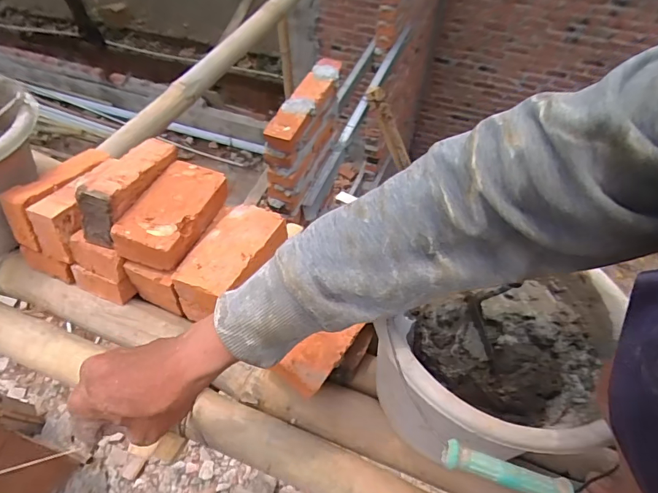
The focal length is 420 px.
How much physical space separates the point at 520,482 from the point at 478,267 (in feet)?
0.454

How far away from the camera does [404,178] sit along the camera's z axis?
0.961ft

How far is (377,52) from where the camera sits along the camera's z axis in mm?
2014

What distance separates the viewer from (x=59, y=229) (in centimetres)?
53.9

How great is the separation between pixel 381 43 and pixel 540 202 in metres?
1.974

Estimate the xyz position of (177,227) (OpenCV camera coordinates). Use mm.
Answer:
(-190, -23, 524)

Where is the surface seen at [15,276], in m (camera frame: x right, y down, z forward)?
(-0.464, 0.044, 0.621)

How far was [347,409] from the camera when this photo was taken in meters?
0.512

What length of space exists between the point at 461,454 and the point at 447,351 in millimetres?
202

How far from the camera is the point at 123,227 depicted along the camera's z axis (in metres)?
0.511

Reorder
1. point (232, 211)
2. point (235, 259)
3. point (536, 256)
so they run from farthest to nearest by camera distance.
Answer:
point (232, 211) → point (235, 259) → point (536, 256)

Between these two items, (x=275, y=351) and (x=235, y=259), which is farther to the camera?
(x=235, y=259)

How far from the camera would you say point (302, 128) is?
1192 mm

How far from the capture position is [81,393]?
32.2 centimetres

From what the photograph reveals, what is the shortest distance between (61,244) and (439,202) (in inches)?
20.19

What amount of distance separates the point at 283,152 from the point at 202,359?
945mm

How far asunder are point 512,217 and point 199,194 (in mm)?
430

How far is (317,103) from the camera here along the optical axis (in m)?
1.230

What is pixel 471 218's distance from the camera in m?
0.273

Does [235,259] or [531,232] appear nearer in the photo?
[531,232]

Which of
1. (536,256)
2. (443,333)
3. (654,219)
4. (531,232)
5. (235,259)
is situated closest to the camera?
(654,219)

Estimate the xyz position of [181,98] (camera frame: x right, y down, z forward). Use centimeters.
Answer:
(-37.8, -38.0, 107.4)

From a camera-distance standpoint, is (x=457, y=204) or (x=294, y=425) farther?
(x=294, y=425)
